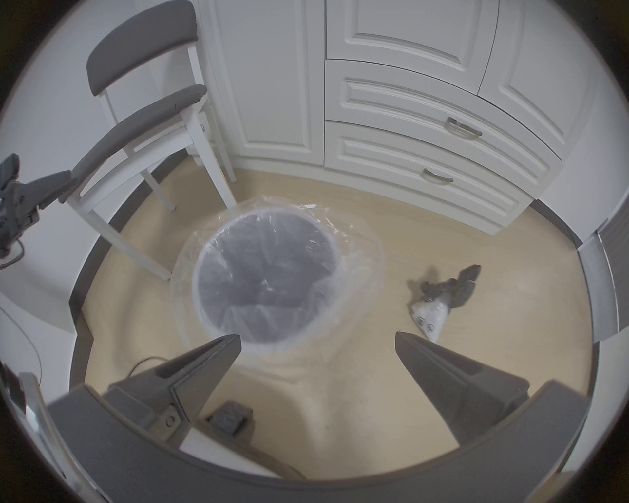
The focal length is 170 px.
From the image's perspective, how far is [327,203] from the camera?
0.624 m

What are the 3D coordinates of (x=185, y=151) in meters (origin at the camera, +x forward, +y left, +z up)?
(0.874, 0.867, 0.677)

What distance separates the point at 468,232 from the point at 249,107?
38.22 inches

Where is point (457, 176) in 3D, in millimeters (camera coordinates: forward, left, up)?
(423, -470, 248)

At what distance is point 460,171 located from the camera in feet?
1.335

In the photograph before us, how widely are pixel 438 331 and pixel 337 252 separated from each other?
1.169ft

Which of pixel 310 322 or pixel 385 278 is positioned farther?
pixel 385 278

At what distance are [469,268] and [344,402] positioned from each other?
43.1 centimetres

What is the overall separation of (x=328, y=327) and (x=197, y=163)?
1.130m

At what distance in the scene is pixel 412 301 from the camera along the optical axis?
43.2cm

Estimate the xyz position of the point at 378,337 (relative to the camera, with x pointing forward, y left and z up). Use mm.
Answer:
(391, -166, -218)

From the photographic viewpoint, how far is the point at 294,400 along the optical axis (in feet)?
1.051

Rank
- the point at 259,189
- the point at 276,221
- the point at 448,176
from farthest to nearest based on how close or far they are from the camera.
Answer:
the point at 259,189
the point at 448,176
the point at 276,221

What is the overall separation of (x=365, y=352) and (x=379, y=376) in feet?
0.230

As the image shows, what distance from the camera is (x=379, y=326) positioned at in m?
0.405

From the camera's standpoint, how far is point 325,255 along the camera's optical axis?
0.833ft

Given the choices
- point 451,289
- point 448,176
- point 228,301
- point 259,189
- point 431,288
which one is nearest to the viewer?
point 228,301

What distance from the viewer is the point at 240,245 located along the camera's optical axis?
0.291 m

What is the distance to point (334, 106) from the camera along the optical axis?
401 mm

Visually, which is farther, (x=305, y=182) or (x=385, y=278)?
(x=305, y=182)

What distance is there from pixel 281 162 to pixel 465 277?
0.740m

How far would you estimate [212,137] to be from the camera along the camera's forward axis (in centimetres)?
62.3
